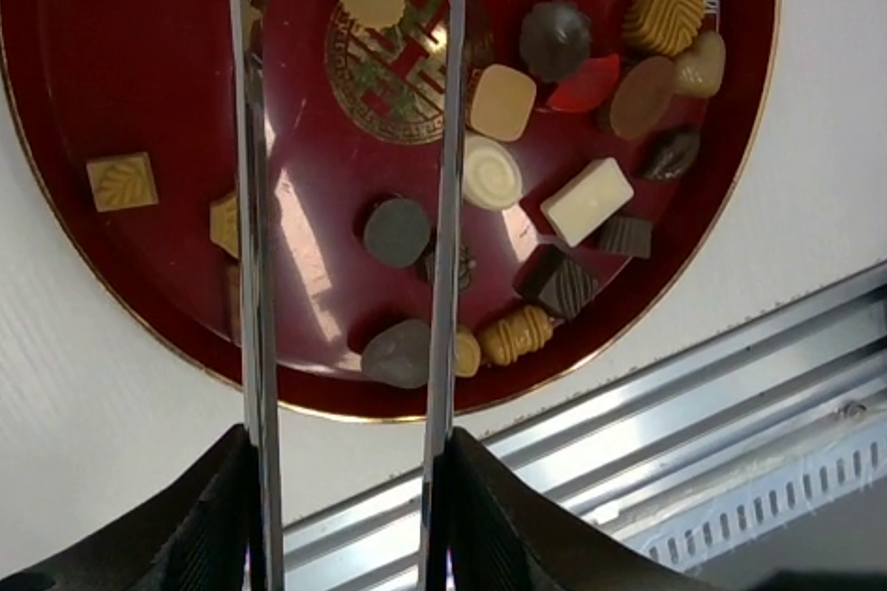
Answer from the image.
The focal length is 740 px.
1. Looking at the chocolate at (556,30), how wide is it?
About 28 millimeters.
